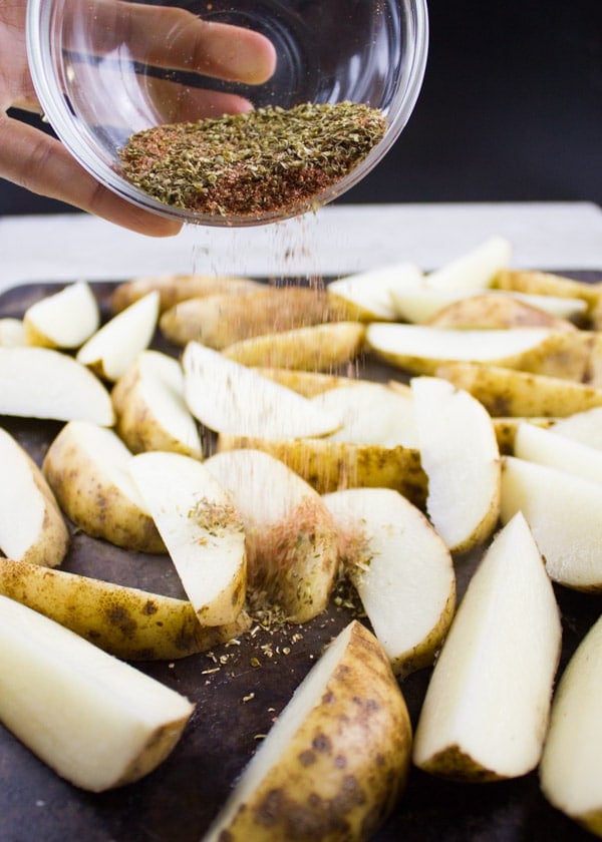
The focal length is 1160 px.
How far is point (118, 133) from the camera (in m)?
0.387
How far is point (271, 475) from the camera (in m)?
0.390
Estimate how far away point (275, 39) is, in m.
0.402
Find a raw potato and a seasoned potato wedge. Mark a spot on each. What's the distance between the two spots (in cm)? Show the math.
Raw potato: at (494, 670), depth ≈ 32.3 cm
Seasoned potato wedge: at (246, 315), depth ≈ 50.0 cm
Offset in the image plane ≈ 13.8 cm
Depth offset = 50.0 - 32.3 = 17.7 cm
Straight-line distance = sqrt(offset in the image plane^2 + depth offset^2) = sqrt(13.8^2 + 17.7^2) = 22.4 cm
